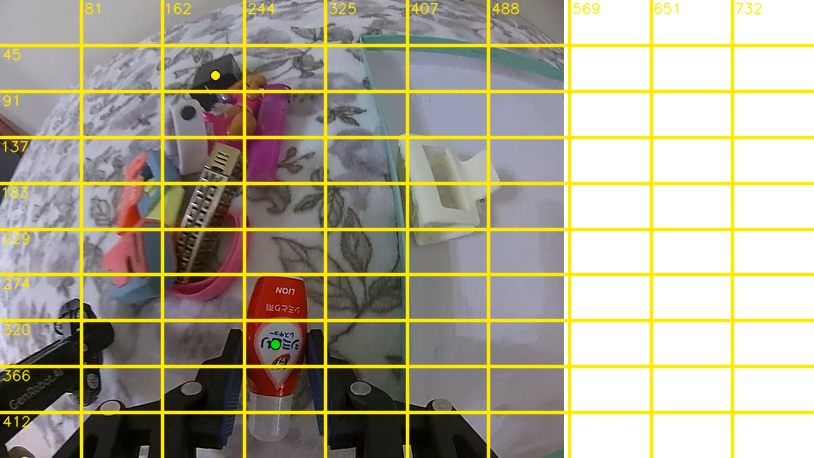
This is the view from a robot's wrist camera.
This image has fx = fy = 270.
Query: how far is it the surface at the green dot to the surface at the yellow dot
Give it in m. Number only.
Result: 0.213
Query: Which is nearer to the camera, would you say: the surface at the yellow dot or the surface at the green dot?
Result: surface at the green dot
